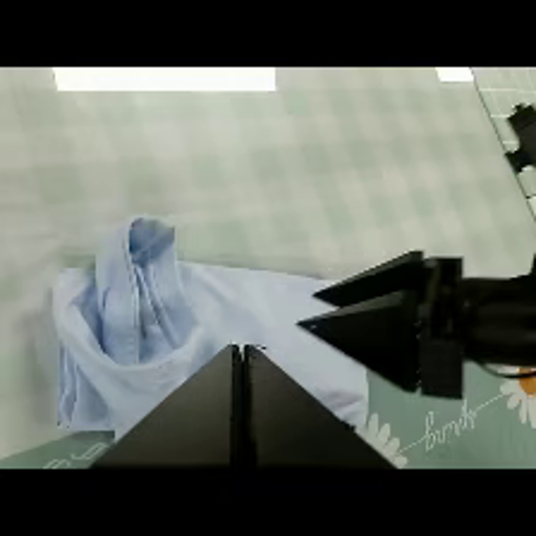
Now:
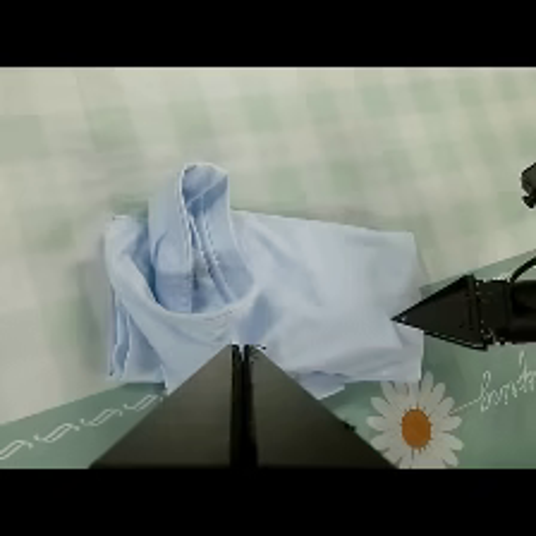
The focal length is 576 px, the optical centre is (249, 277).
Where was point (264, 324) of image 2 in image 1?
hidden
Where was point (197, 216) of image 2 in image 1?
[144, 267]
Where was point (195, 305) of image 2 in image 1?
[142, 352]
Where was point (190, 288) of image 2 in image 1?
[137, 336]
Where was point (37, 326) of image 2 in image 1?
out of view
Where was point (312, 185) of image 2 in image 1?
[256, 237]
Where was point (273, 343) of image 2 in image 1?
hidden
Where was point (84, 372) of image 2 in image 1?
[31, 423]
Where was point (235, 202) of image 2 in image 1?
[181, 254]
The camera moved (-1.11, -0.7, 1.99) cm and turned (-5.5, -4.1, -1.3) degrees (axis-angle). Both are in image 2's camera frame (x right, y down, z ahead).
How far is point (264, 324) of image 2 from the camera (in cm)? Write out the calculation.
Same point in image 1: hidden, so can't triangulate
Depth by eye ≈ 51.1 cm
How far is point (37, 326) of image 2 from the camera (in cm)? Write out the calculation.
Same point in image 1: out of view, so can't triangulate
Depth by eye ≈ 44.0 cm
